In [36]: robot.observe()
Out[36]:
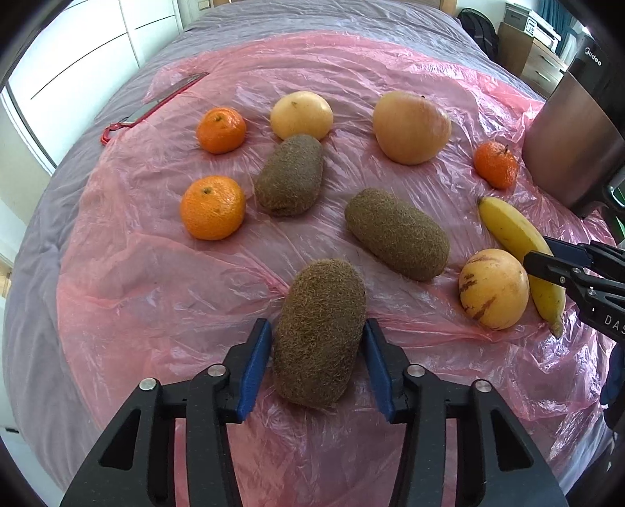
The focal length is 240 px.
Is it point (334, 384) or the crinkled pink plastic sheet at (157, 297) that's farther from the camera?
crinkled pink plastic sheet at (157, 297)
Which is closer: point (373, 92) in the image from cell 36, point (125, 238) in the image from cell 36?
point (125, 238) in the image from cell 36
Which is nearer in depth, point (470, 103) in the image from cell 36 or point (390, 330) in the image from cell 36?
point (390, 330) in the image from cell 36
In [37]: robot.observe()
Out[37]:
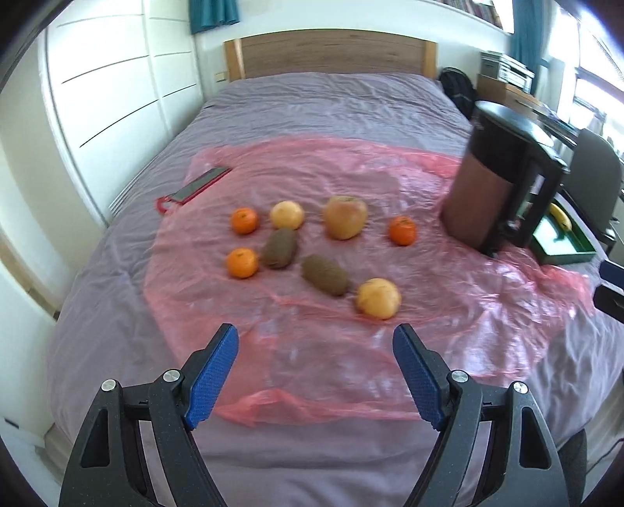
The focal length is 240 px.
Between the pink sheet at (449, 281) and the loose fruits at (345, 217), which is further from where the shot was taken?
loose fruits
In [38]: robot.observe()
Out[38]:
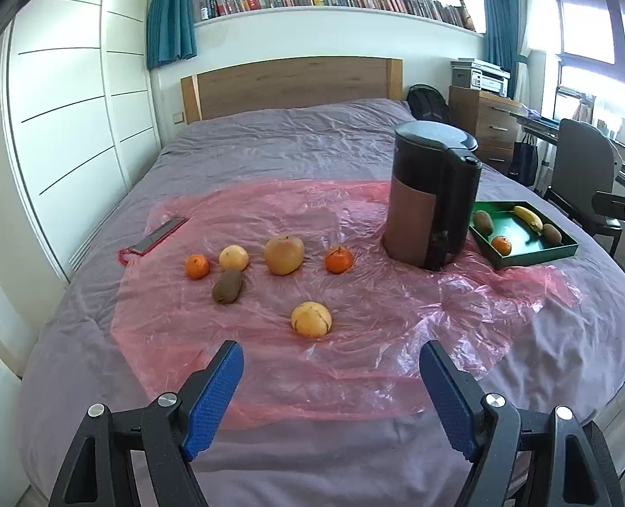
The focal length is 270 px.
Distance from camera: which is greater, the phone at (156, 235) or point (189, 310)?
phone at (156, 235)
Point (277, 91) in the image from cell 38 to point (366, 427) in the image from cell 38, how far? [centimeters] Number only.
191.4
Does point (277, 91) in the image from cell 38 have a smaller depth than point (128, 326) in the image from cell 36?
nope
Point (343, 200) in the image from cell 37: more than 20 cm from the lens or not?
yep
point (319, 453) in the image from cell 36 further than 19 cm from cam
nope
